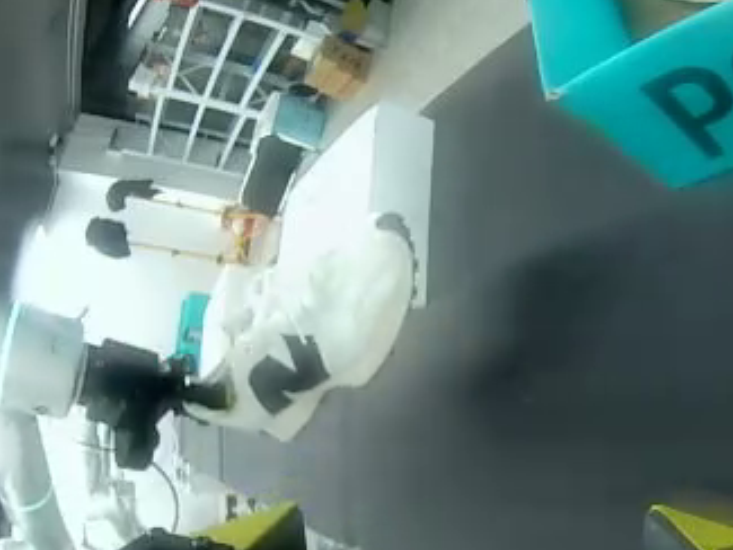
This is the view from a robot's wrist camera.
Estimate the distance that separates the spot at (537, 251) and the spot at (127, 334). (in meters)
~4.528 m

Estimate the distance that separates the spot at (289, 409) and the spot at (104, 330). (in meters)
~4.416 m

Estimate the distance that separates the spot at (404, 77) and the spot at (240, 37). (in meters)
~2.048 m

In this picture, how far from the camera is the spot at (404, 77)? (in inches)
~105.5 in

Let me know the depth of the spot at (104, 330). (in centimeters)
~409.2 cm

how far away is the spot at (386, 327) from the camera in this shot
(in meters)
~0.378 m

